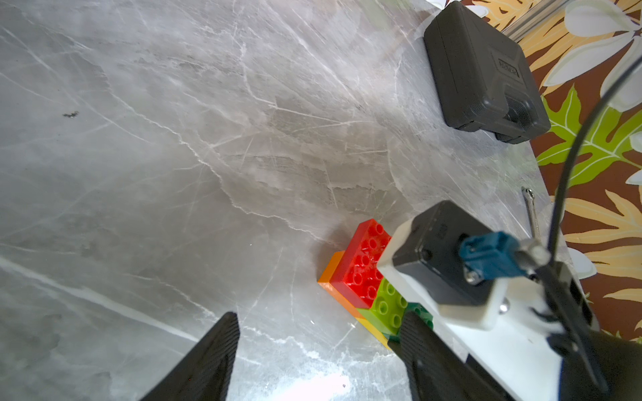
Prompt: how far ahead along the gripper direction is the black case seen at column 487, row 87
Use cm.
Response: 29.4 centimeters

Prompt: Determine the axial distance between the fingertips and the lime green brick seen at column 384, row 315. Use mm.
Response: 57 millimeters

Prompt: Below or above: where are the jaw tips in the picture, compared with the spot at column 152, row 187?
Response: below

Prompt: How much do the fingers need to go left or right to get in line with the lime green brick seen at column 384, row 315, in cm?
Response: 5.1 centimeters right

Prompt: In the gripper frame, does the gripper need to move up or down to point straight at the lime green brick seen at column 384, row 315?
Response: down

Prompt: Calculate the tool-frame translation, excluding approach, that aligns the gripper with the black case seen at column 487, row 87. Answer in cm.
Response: 24.1 centimeters right; 7.6 centimeters up

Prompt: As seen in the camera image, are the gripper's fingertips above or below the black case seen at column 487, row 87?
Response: below

